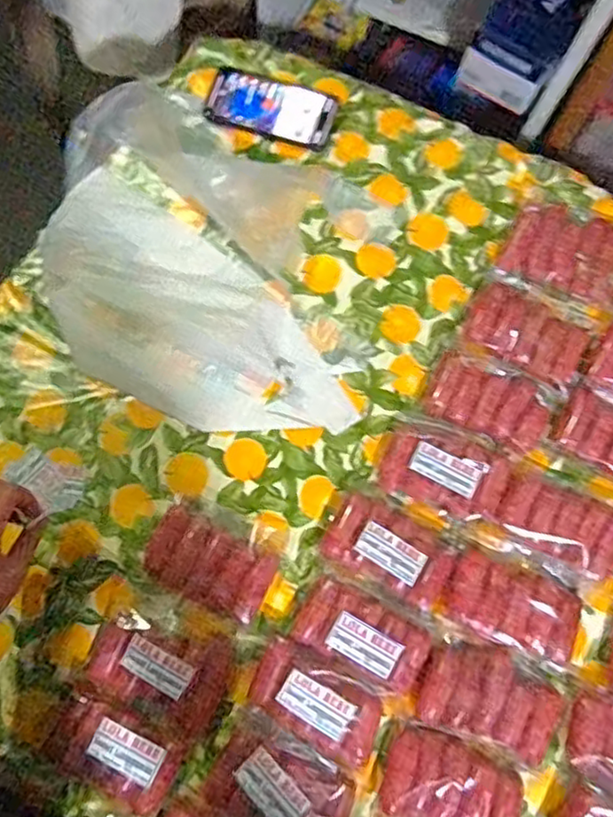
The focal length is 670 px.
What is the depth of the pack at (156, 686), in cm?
67.3
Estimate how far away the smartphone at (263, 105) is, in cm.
83.8
